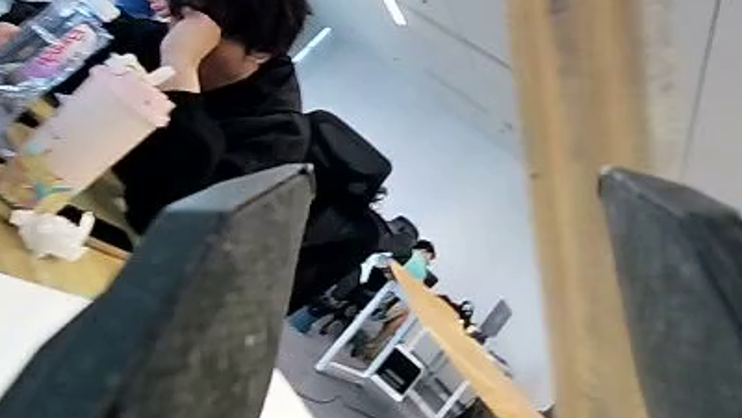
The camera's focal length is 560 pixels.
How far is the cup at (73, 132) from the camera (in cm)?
56.7
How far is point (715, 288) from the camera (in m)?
0.06
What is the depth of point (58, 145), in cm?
58.0
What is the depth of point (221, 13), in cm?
88.1
